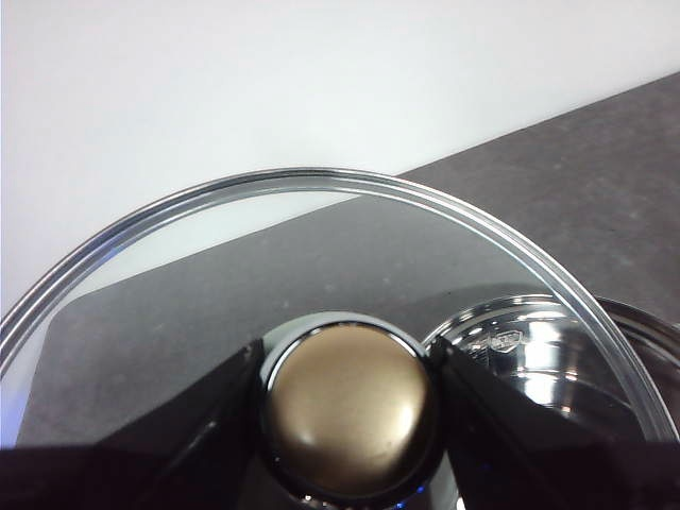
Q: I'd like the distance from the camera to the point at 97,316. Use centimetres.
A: 76.9
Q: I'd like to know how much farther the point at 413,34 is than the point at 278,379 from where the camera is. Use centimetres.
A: 61.1
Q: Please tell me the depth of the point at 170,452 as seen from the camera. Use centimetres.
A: 7.6
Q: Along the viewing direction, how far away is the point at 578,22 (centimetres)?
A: 77.4
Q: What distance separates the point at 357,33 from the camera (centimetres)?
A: 69.2
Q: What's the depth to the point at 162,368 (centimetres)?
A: 65.4
